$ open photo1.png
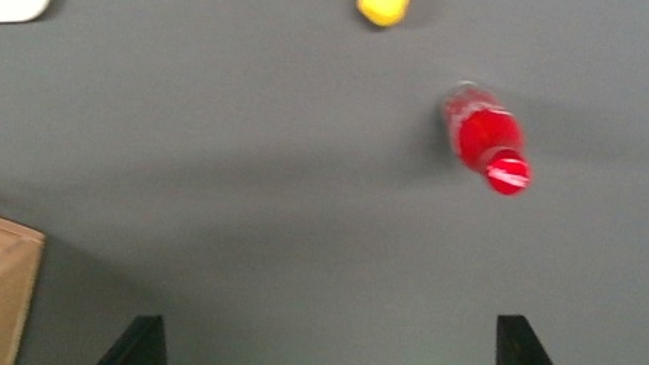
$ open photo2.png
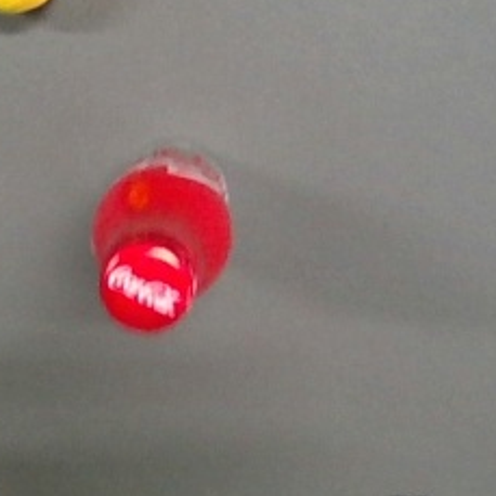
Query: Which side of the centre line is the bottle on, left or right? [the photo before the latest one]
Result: right
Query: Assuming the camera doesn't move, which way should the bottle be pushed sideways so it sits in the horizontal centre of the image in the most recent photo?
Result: right
